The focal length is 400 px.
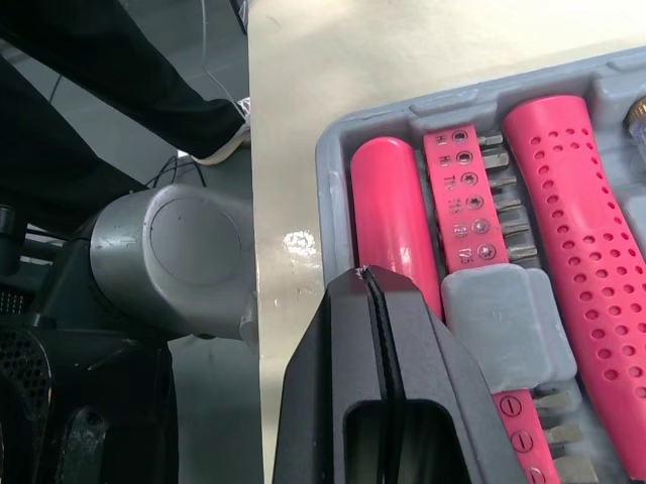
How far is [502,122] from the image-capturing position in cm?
12.5

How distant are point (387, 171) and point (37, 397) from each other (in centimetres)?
16.0

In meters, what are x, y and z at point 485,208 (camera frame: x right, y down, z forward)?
(0.046, -0.010, 0.112)

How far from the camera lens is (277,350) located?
129mm

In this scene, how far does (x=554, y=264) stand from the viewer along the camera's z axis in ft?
0.34

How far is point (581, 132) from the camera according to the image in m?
0.11

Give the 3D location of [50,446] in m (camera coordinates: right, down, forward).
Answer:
(-0.105, 0.079, 0.151)

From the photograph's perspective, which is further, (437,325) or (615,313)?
(615,313)

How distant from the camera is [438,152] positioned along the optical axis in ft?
0.40

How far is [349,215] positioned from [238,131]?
3.420 feet

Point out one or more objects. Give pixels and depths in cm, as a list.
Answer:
- smooth pink handle [389, 216]: 11.5 cm

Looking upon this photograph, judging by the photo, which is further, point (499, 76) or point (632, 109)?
point (499, 76)

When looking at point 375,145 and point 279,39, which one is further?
point 279,39

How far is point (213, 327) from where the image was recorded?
24.2 centimetres

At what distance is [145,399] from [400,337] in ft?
0.60

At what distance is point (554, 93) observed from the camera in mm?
119

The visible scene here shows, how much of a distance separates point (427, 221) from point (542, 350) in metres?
0.05

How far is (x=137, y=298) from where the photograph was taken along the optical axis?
8.60 inches
